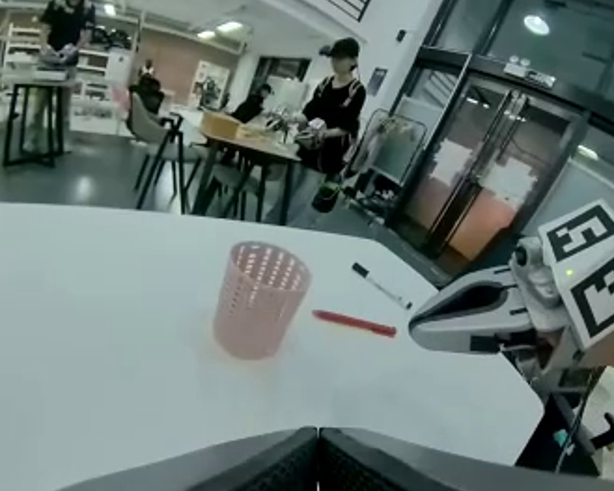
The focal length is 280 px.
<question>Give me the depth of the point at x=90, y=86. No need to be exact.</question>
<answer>approx. 3.7 m</answer>
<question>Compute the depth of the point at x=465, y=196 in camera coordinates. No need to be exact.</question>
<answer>approx. 3.3 m</answer>
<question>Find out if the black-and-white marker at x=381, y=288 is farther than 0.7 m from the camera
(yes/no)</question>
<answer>no</answer>
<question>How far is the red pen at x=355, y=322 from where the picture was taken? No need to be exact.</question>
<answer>approx. 0.4 m</answer>
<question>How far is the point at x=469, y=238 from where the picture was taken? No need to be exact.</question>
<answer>approx. 3.2 m</answer>
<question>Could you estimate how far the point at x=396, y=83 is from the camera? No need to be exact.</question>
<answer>approx. 4.0 m</answer>
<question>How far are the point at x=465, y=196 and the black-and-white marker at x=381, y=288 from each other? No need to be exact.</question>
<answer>approx. 3.4 m</answer>
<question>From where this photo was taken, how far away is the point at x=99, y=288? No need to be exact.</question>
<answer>approx. 0.3 m</answer>
